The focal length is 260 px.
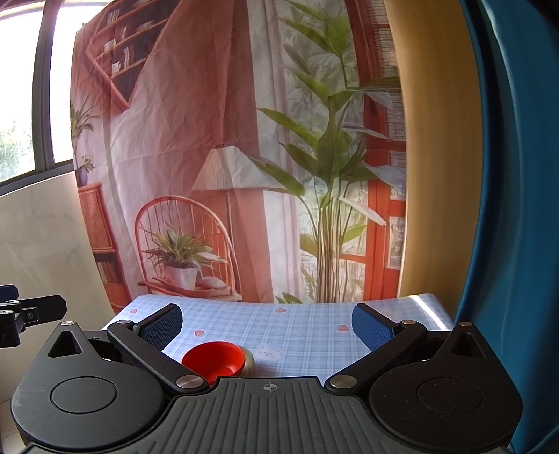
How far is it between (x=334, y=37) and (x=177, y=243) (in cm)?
82.5

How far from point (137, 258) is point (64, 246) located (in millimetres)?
504

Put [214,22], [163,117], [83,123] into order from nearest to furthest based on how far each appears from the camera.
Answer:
[214,22], [163,117], [83,123]

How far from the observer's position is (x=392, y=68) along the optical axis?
0.513 meters

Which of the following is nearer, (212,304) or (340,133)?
(340,133)

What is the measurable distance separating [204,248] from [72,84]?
1.027m

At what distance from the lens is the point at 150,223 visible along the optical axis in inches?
34.97

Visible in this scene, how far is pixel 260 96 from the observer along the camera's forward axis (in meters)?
0.641

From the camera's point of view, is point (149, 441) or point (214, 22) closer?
point (149, 441)

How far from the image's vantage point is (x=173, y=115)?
728 millimetres

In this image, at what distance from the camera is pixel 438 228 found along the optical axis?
633 millimetres

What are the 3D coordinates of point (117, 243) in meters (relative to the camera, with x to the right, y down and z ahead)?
(-0.627, 0.005, 0.983)

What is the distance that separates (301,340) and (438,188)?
1.787ft

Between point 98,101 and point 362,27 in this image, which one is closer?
point 362,27

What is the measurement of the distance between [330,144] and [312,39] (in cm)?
31.1

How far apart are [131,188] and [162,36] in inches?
22.50

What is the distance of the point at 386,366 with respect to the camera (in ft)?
0.201

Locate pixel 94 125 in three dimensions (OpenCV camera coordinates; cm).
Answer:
(-70.1, -47.8, 82.5)

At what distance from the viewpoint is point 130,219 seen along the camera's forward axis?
3.000 feet

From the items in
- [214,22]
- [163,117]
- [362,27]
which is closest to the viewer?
[362,27]

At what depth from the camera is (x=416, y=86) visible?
51.0 cm

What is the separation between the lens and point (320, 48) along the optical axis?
54.9cm

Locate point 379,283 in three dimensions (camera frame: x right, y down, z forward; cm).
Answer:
(33.6, 12.3, 71.4)
